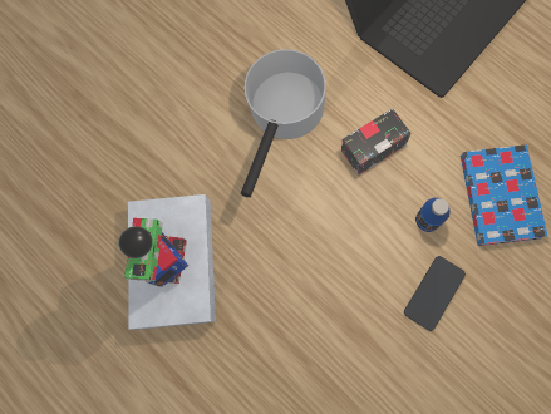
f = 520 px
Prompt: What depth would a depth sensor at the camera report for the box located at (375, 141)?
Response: About 1062 millimeters.

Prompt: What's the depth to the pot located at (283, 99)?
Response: About 1177 millimeters.

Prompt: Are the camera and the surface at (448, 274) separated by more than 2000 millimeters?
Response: Nope.

